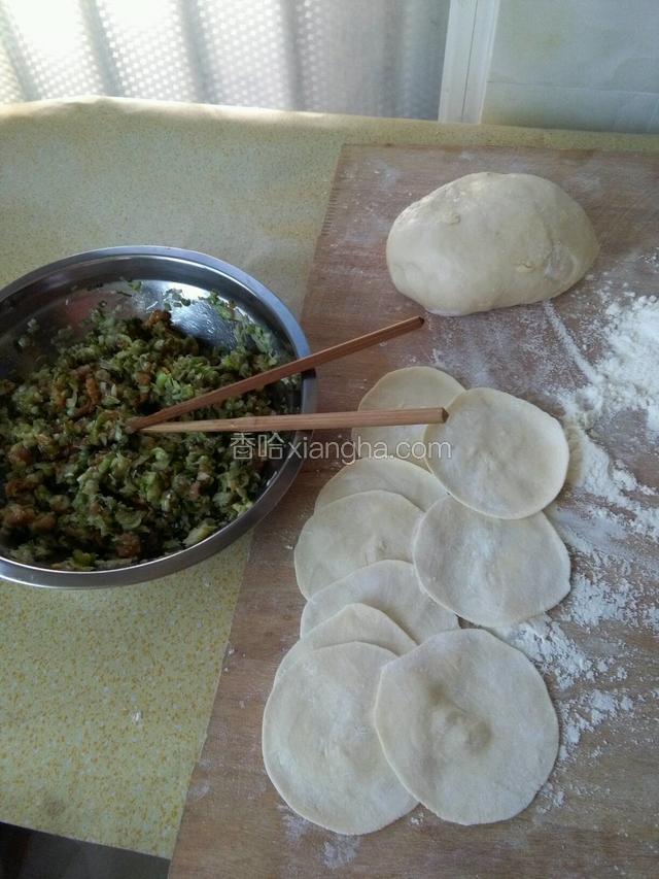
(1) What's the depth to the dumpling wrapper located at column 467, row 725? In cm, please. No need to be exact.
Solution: Roughly 47 centimetres.
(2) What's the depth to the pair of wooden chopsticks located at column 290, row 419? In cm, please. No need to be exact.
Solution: Roughly 51 centimetres.
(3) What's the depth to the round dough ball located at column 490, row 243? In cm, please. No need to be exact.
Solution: Roughly 60 centimetres.
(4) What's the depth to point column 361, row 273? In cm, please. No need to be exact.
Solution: Roughly 66 centimetres.
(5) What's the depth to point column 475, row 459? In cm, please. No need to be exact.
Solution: Roughly 55 centimetres.
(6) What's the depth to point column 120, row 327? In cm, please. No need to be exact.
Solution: Roughly 62 centimetres.
